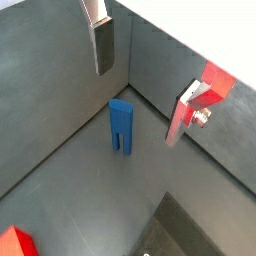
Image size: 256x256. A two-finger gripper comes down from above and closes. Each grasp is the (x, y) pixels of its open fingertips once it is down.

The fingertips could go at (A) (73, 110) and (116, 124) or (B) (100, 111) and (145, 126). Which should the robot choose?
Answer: B

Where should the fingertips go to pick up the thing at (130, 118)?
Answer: [[104, 120], [138, 126]]

